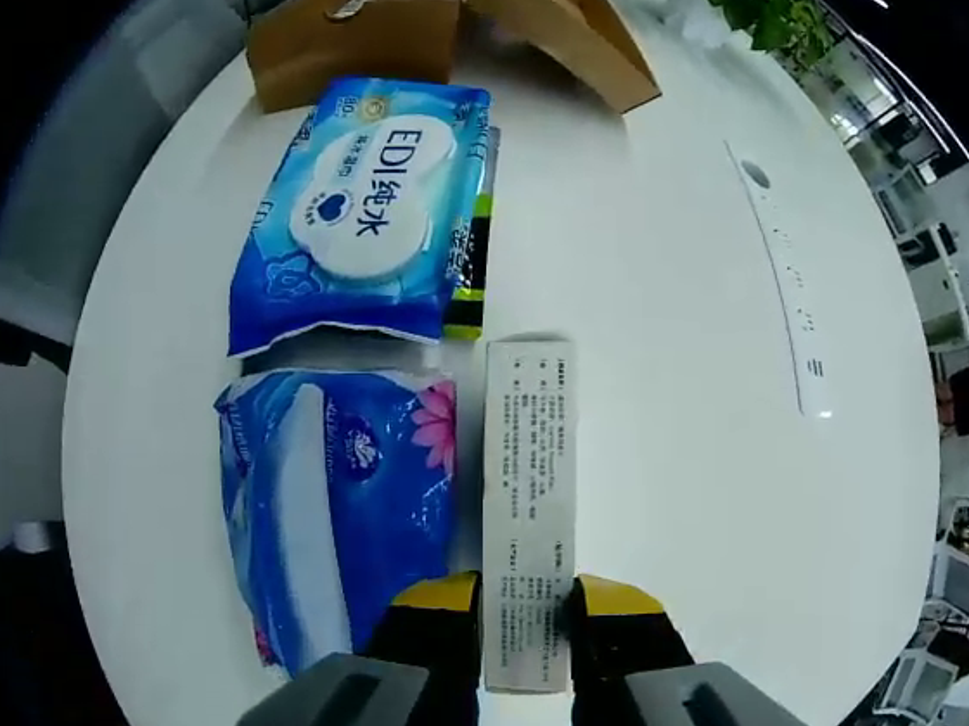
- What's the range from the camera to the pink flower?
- The pink flower sits about 9.5 cm away.
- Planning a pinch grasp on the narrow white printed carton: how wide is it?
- Around 2.7 cm, I'd say.
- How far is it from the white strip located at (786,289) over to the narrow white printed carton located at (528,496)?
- It's about 29.1 cm.
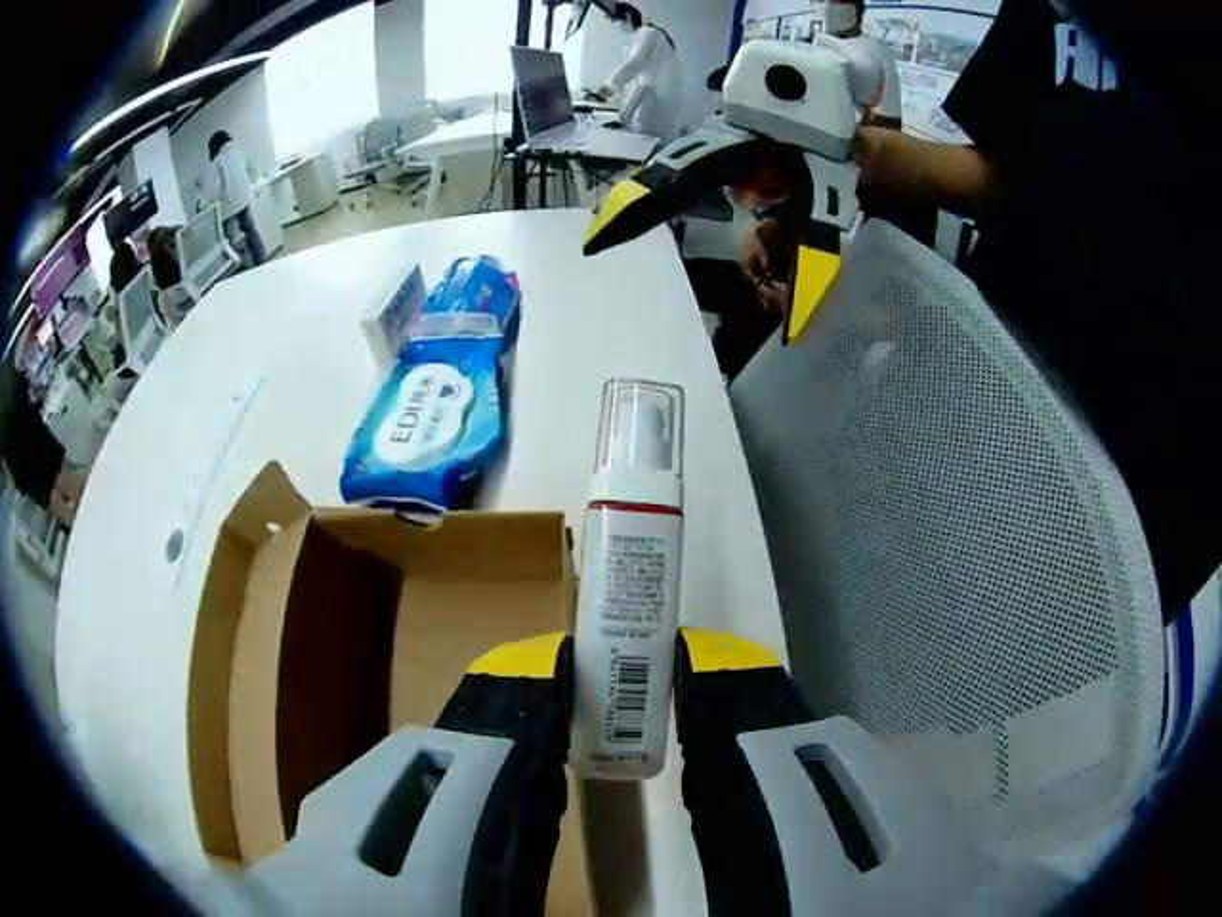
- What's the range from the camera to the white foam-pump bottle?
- The white foam-pump bottle sits about 10.2 cm away.
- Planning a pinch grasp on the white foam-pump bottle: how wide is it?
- Around 2.6 cm, I'd say.
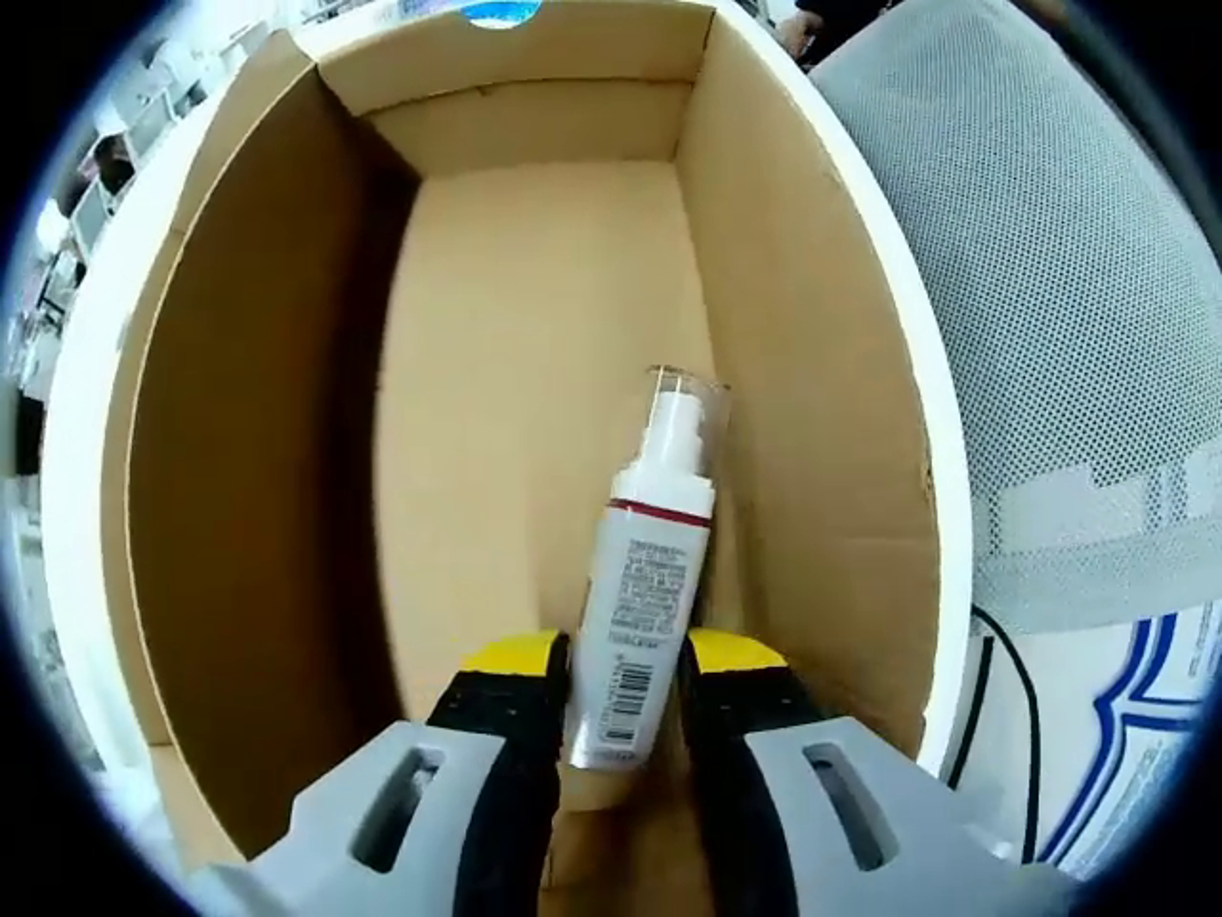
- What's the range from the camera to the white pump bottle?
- The white pump bottle sits about 9.7 cm away.
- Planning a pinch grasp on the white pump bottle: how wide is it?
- Around 2.9 cm, I'd say.
